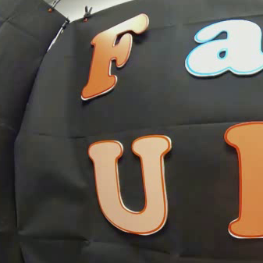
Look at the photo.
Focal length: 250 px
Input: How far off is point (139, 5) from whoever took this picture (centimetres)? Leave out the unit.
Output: 91.9
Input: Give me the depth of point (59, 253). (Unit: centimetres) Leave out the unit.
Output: 81.8
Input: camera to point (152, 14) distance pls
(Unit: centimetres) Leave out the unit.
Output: 85.5
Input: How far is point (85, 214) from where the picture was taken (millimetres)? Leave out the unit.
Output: 828
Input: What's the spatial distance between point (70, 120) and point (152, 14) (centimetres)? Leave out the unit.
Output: 51.5
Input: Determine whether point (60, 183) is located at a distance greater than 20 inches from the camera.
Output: Yes
